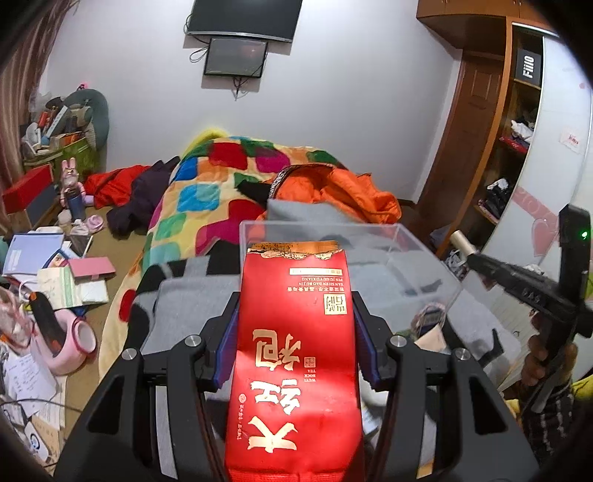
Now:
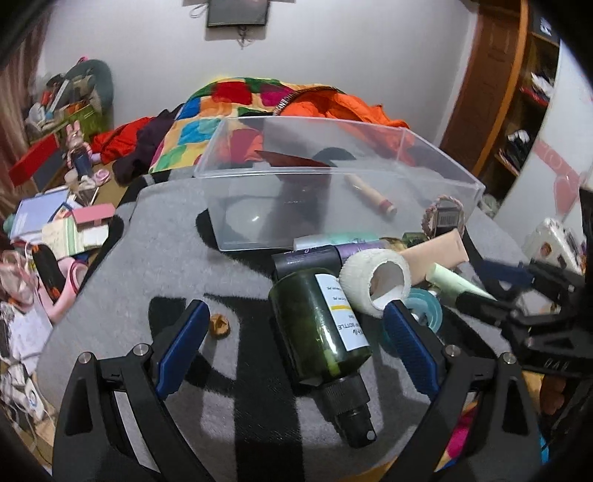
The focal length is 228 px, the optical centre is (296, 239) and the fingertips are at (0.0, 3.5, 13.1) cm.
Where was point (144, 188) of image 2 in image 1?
[164, 280]
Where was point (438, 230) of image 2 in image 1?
[423, 327]
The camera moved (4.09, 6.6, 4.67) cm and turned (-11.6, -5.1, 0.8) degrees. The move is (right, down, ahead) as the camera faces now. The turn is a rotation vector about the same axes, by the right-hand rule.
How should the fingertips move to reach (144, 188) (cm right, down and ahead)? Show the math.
Match in image 1: (164, 280)
Lens distortion: too large to triangulate
Depth by eye ≈ 23.8 cm
Right of the camera ≈ -19.3 cm
Down from the camera ≈ -6.5 cm
Offset = (right, down, depth) - fingertips = (-19.3, -6.5, 23.8) - (0.0, 3.5, 13.1) = (-19.3, -10.0, 10.7) cm
Between the fingers? no
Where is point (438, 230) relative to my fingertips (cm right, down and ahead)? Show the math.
Match in image 1: (423, 327)
Lens distortion: too large to triangulate
Depth by eye ≈ 18.6 cm
Right of the camera ≈ 13.4 cm
Down from the camera ≈ -0.9 cm
Offset = (right, down, depth) - fingertips = (13.4, -0.9, 18.6) - (0.0, 3.5, 13.1) = (13.4, -4.4, 5.5) cm
Between the fingers? no
